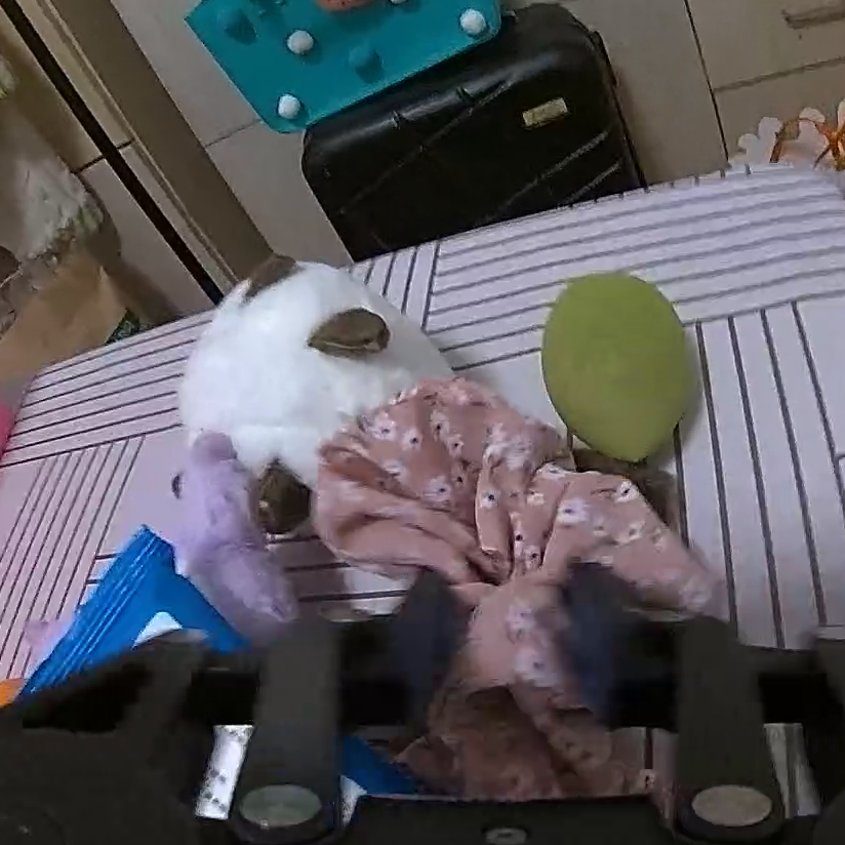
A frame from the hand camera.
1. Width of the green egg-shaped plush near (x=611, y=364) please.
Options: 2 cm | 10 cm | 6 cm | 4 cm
4 cm
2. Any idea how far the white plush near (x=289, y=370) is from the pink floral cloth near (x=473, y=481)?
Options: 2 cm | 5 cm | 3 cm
5 cm
